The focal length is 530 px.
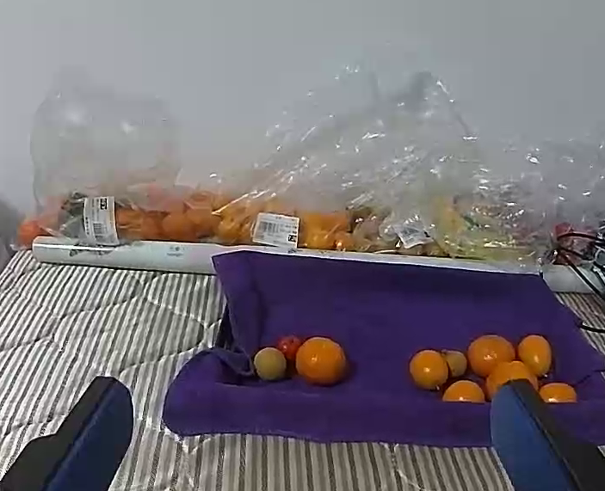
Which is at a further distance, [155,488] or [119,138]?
[119,138]

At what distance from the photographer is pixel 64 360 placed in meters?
0.434

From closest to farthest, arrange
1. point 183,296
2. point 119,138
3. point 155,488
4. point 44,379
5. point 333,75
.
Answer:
point 155,488 → point 44,379 → point 119,138 → point 183,296 → point 333,75

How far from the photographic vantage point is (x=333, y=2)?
59.2 centimetres

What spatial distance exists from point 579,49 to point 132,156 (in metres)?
0.598

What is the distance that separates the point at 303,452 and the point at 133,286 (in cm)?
27.4

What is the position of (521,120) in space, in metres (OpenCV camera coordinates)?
(0.304, -0.173, 0.677)

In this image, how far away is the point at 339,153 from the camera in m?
0.644

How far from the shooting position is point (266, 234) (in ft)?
2.022

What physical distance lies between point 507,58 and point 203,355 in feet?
1.757

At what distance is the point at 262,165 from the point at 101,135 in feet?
0.742

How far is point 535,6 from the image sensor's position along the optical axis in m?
0.601

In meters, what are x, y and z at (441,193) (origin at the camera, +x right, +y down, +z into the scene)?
(0.168, -0.063, 0.628)

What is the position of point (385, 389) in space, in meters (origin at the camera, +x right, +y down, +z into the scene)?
(0.070, 0.120, 0.429)

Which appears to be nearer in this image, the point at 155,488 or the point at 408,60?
the point at 155,488

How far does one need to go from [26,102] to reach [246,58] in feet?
0.989

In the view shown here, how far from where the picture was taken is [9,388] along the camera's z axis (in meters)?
0.392

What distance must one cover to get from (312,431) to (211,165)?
0.410m

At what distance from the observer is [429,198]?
0.624 meters

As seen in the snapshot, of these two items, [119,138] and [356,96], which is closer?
[119,138]

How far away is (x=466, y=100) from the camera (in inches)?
26.02

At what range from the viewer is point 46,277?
1.789 feet

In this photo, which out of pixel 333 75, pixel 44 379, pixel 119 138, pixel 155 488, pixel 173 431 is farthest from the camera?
pixel 333 75
